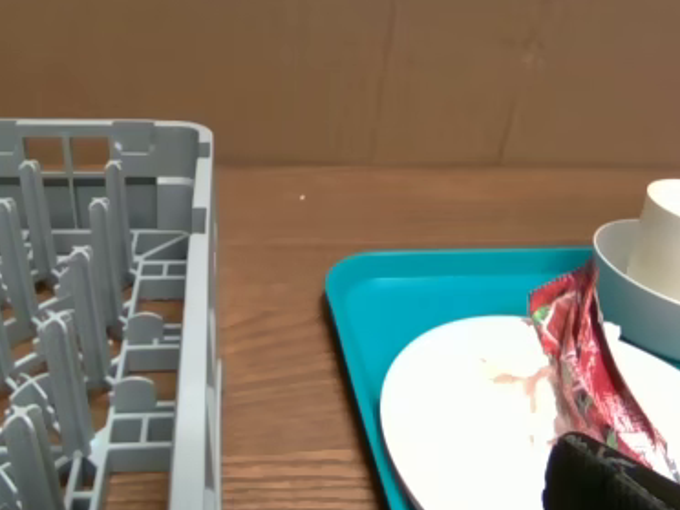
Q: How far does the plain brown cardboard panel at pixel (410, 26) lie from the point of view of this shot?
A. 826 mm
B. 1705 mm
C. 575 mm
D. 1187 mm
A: C.
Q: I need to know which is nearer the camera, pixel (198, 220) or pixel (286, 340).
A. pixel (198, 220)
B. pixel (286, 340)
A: A.
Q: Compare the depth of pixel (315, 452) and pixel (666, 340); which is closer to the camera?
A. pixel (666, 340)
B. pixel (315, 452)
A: B.
